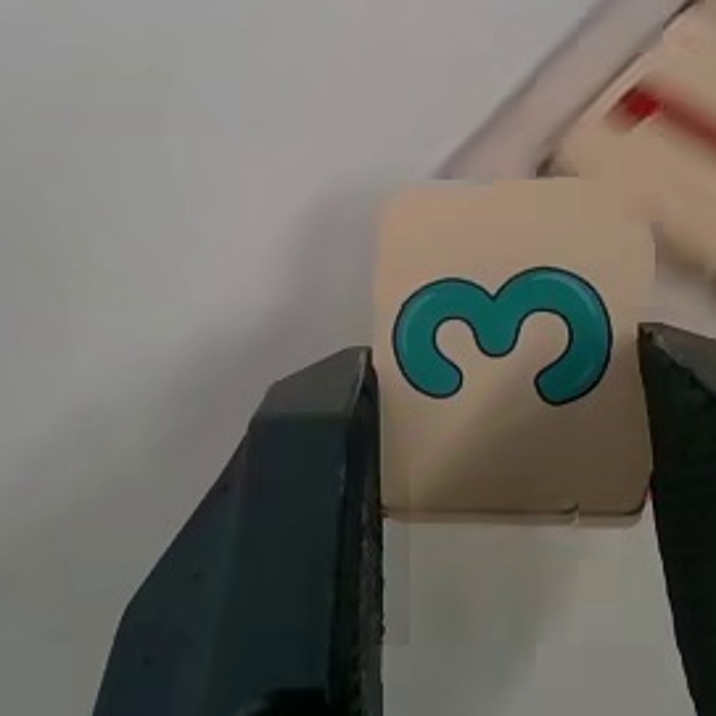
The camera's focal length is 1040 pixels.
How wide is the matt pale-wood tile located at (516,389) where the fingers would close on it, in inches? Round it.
1 inch.
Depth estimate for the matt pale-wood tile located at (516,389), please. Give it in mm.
96 millimeters.
